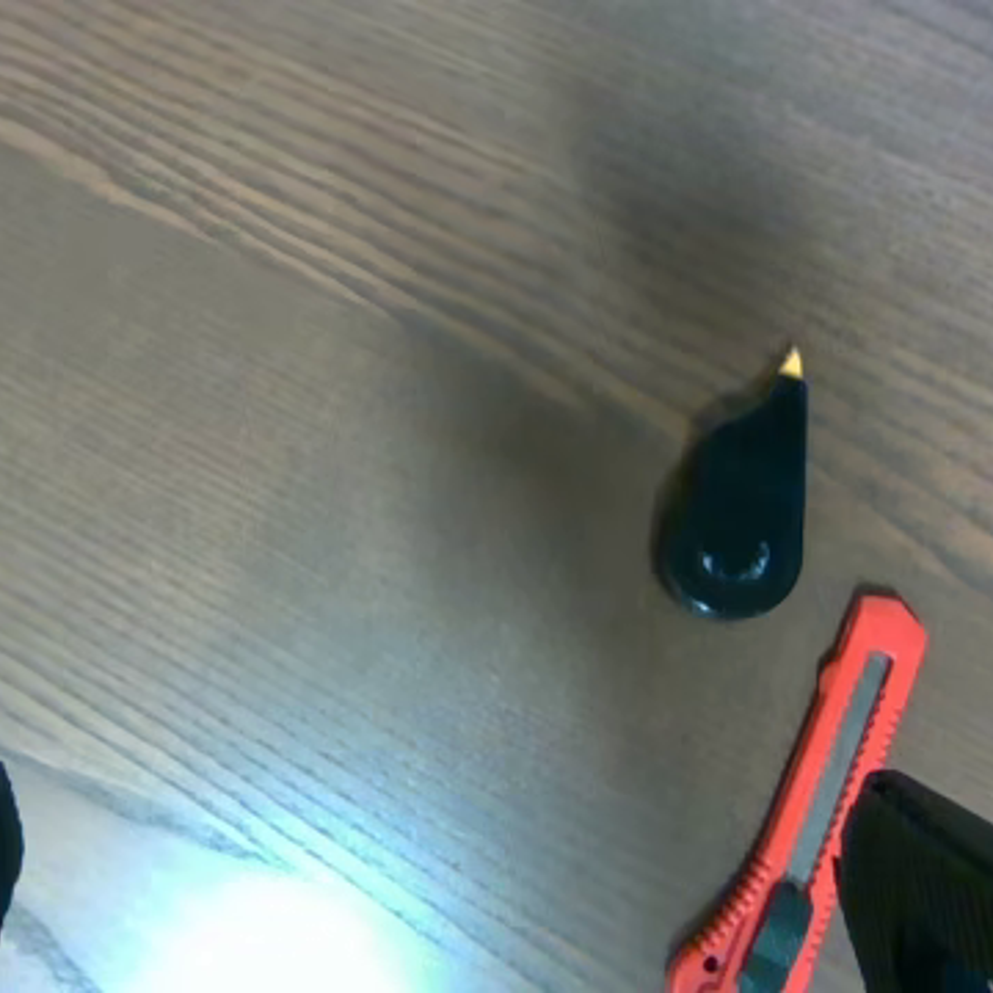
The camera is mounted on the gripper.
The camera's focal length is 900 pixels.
Input: Say whether the arm needs to shift left or right to align with the orange box cutter @ (751, 953).
Output: right
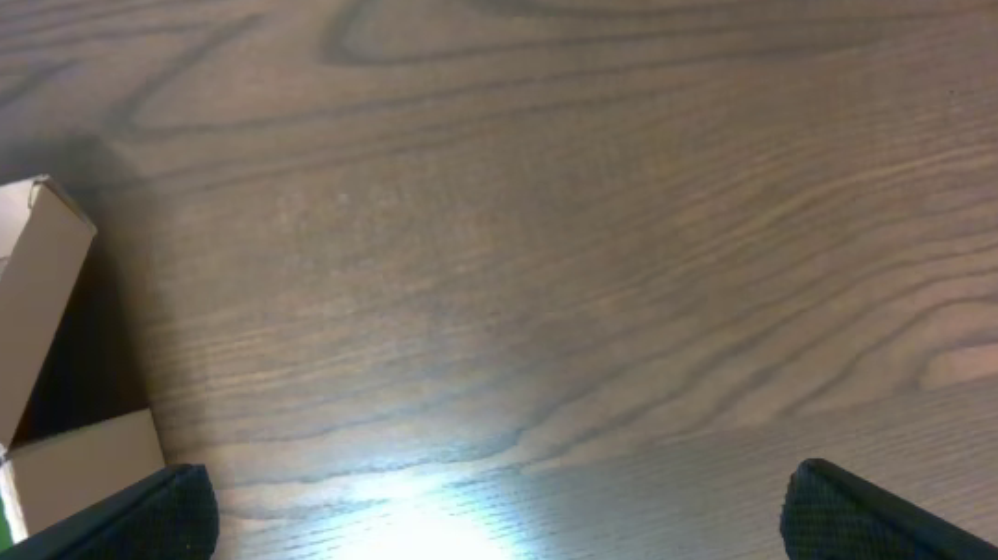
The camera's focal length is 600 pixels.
Input: Say whether the arm needs to shift left or right to align with the box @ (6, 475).
Output: left
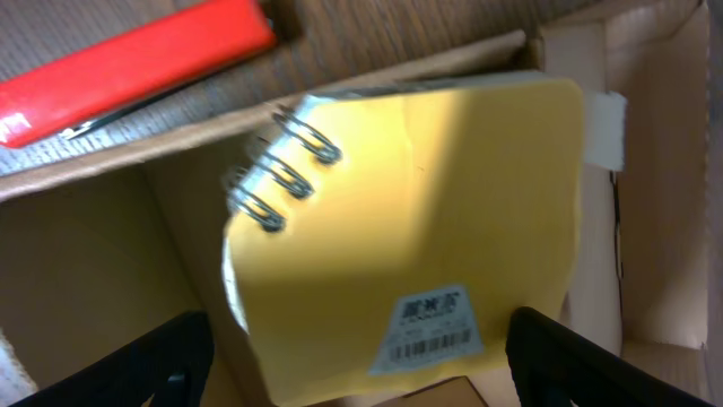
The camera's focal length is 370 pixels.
Input: Say whether the arm needs to shift left or right to align with the orange box cutter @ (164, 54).
Output: left
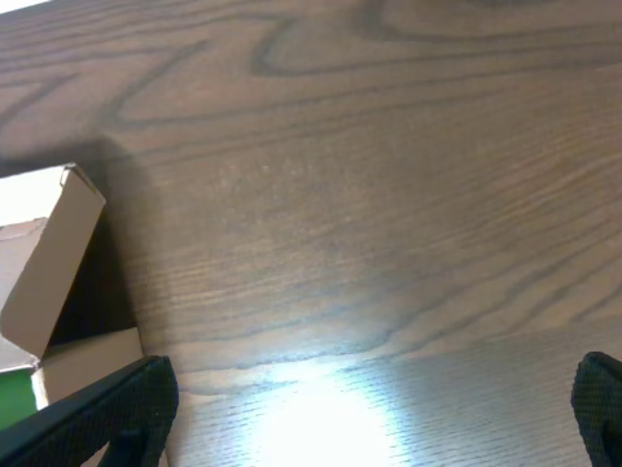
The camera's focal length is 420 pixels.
Input: Say whether the arm needs to shift left or right to align with the box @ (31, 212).
Output: left
